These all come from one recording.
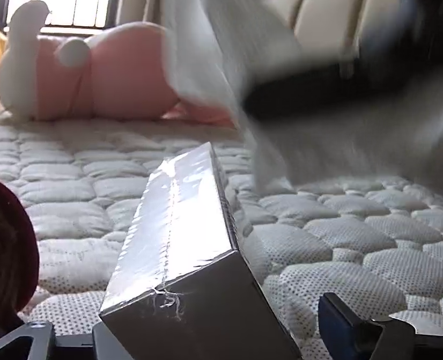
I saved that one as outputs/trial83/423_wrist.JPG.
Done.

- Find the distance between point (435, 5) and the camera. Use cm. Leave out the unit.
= 7.7
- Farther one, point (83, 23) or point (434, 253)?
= point (83, 23)
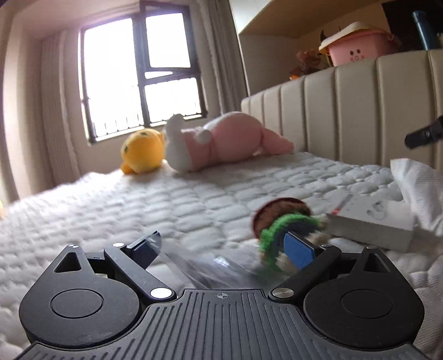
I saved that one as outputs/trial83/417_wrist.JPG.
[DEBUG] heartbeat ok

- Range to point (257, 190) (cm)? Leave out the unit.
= 47.9
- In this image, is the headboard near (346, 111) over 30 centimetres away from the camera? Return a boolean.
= True
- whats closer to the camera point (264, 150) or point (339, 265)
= point (339, 265)
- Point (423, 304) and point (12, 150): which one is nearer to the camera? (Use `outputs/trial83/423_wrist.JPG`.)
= point (423, 304)
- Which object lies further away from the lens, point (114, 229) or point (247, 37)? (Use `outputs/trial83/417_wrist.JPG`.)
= point (247, 37)
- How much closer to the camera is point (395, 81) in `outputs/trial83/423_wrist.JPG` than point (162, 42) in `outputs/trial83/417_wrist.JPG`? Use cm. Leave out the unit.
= 172.5
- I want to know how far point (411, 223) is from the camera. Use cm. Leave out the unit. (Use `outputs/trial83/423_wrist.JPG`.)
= 36.0
